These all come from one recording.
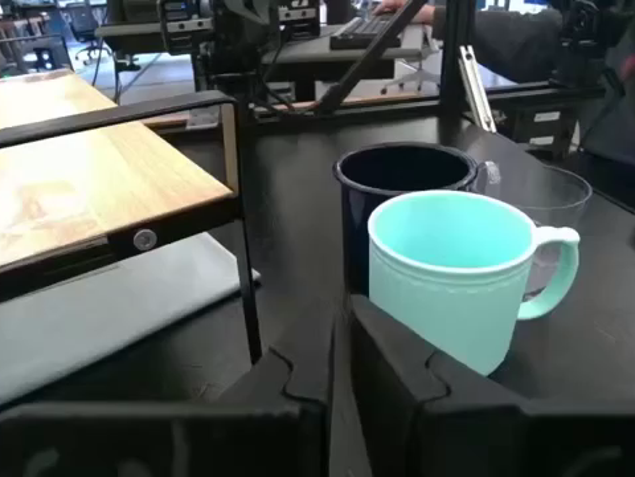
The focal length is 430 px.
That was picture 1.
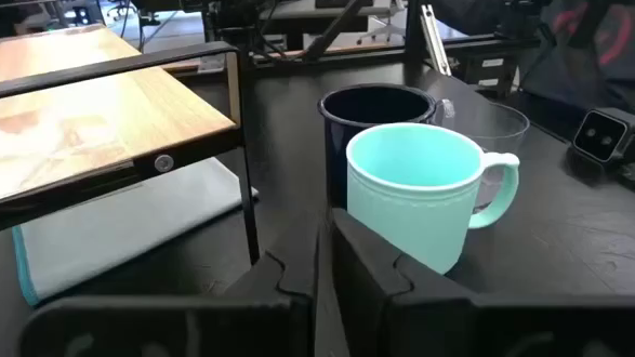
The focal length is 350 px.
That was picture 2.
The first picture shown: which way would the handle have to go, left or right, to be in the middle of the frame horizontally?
left

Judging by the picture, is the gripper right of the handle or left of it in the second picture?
left

